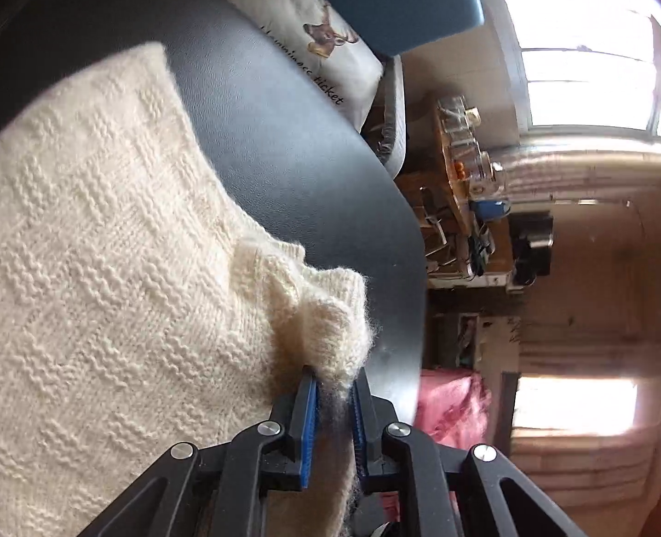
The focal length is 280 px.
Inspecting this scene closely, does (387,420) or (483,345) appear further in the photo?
(483,345)

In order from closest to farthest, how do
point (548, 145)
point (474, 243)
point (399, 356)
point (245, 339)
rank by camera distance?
point (245, 339)
point (399, 356)
point (548, 145)
point (474, 243)

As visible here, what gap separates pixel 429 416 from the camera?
86.4 cm

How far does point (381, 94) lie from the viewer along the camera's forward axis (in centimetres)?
70.2

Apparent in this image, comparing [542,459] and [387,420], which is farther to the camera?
[542,459]

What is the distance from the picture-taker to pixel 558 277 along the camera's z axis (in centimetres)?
215.8

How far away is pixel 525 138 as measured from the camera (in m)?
1.215

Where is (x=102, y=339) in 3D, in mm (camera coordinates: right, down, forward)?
(-95, 27, 88)

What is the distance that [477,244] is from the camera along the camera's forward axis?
1.559 metres

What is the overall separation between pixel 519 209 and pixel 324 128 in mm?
2059

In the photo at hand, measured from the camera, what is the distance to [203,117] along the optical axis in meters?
0.192

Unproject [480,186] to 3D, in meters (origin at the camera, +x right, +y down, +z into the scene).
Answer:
(0.775, -0.445, 1.297)

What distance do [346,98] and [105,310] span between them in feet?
2.272

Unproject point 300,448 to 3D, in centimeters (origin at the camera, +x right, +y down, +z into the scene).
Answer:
(-0.8, 4.8, 6.6)

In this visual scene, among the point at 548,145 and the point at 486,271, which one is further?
the point at 486,271

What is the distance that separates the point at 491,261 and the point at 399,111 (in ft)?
5.251

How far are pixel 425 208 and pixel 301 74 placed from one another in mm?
968

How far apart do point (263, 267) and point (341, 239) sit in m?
0.195

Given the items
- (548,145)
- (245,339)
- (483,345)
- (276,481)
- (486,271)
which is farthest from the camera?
(483,345)

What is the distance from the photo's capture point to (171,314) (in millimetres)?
116

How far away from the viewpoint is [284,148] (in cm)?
27.2

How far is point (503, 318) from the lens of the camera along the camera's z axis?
2393 mm

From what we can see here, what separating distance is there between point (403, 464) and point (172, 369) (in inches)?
4.12
